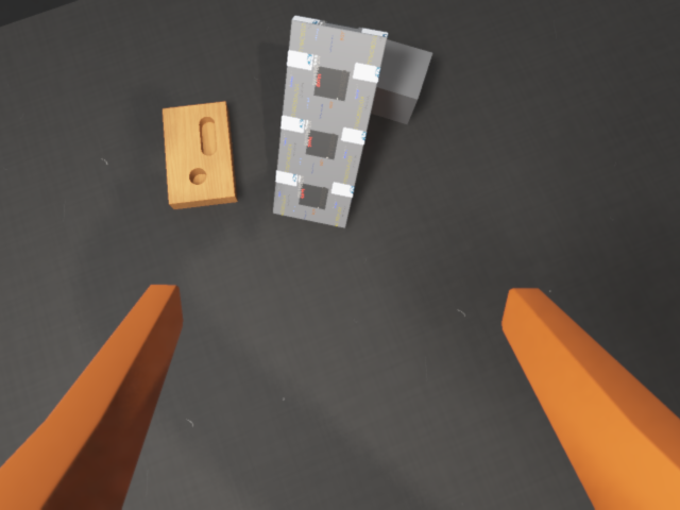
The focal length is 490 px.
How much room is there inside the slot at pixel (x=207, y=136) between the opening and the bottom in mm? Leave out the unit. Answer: 12
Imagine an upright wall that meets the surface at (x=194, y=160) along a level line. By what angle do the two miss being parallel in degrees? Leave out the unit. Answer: 90
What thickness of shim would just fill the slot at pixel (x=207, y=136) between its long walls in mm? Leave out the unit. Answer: 15
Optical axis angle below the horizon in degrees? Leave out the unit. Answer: 78
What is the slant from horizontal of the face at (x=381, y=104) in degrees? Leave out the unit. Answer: 90
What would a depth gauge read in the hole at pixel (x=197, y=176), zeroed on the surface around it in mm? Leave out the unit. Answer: 16
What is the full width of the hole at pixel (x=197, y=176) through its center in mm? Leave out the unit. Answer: 17
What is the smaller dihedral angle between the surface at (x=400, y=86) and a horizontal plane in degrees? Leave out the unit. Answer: 0
